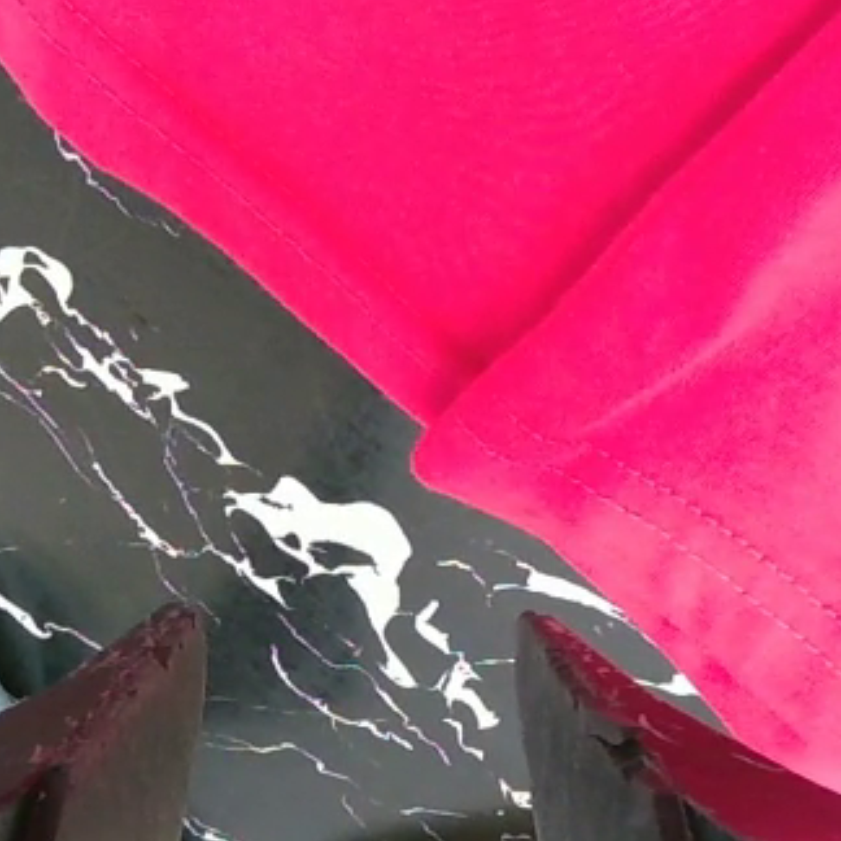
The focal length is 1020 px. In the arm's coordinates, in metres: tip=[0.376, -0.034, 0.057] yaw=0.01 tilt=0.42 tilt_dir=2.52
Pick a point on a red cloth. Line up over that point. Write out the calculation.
Red cloth: at (751, 206)
Where the gripper would land: (440, 485)
Offset right in the image ≈ 0.041 m
Offset up in the image ≈ 0.058 m
Image right, in the arm's axes = (cos(yaw), sin(yaw)) = (cos(0.01), sin(0.01)) = (1.000, 0.010)
Image up, in the arm's axes = (-sin(yaw), cos(yaw)) = (-0.010, 1.000)
Move = offset right × image right + offset up × image up = 0.041 × (1.000, 0.010) + 0.058 × (-0.010, 1.000) = (0.040, 0.058) m
Target = tip + move = (0.376, -0.034) + (0.040, 0.058) = (0.416, 0.024) m
Length of the move = √(0.040² + 0.058²) = 0.070 m
Lined up before moving (within 0.02 m)? 0.070 ≥ 0.02, so no
